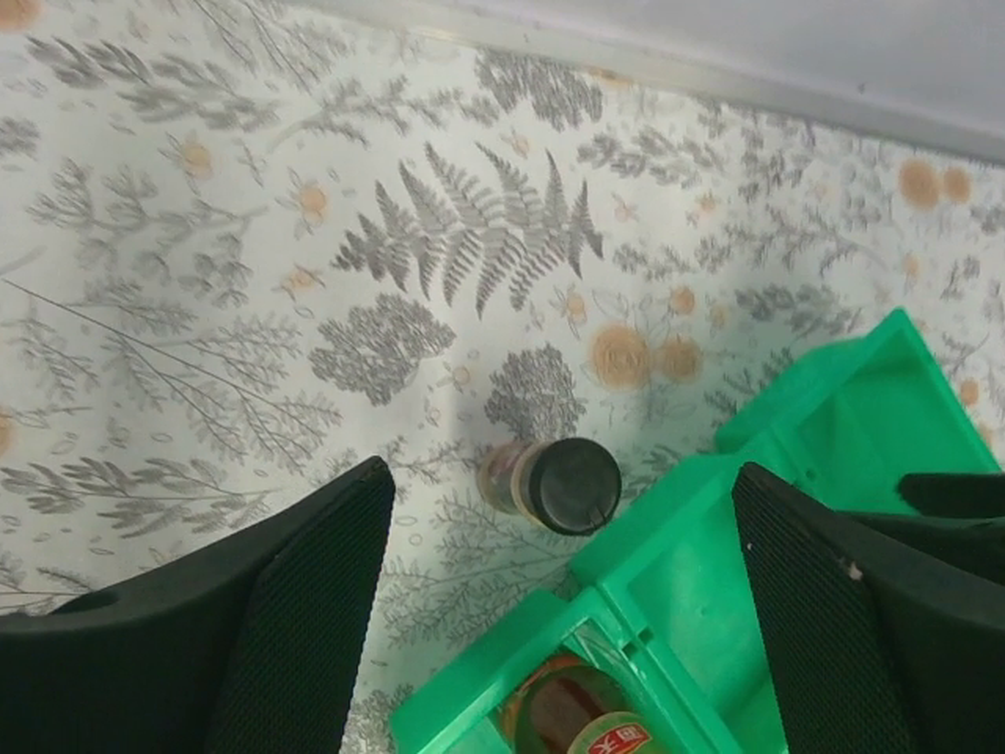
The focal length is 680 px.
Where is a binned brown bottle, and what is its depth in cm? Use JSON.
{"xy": [578, 718], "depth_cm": 25.4}
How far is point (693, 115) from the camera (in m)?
0.447
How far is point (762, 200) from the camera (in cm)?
46.0
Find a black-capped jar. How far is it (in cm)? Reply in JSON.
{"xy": [550, 483], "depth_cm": 27.7}
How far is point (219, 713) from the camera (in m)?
0.075
